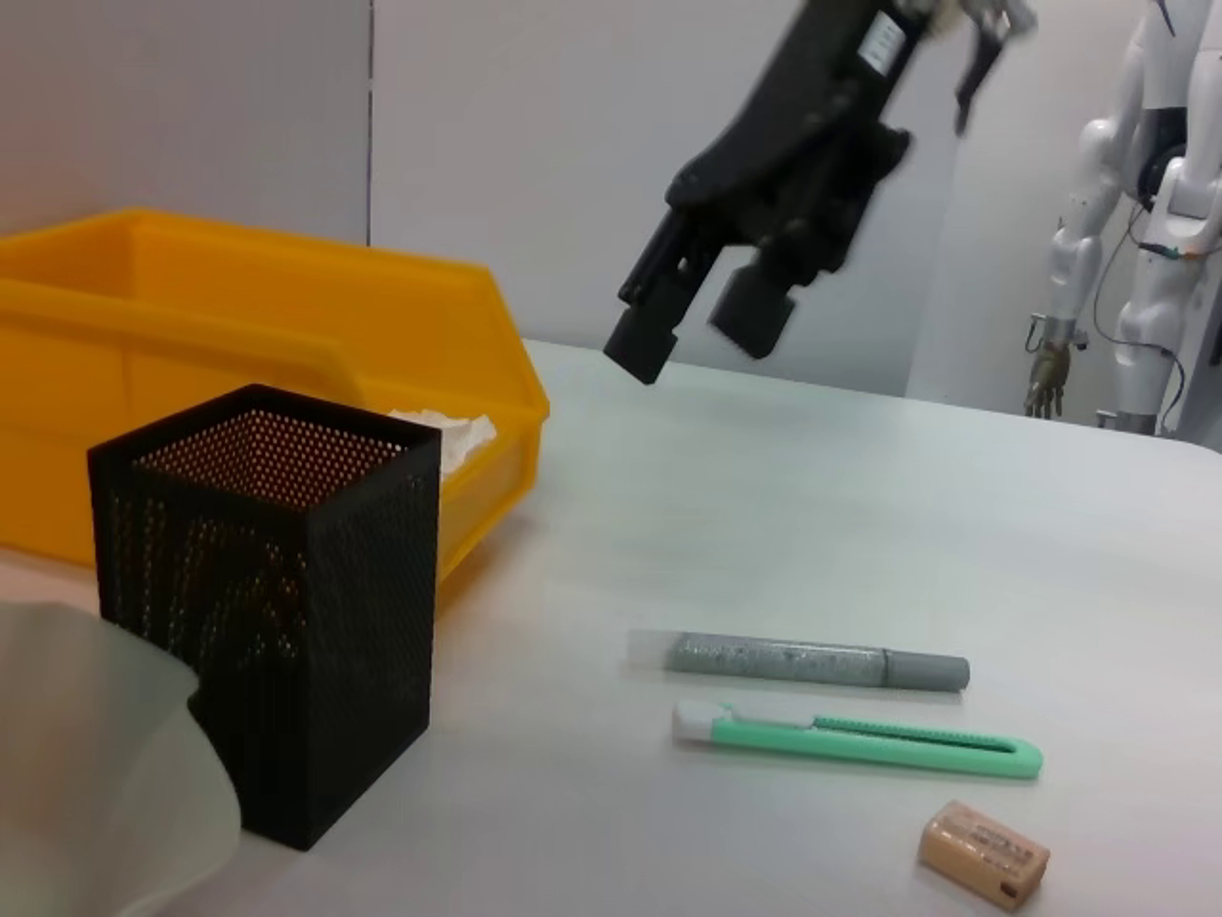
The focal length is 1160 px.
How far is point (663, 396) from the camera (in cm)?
75.0
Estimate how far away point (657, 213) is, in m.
0.807
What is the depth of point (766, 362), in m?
0.836
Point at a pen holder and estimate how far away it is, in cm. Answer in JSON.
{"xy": [264, 520], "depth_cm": 30.1}
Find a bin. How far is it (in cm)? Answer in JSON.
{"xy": [138, 314], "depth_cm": 41.2}
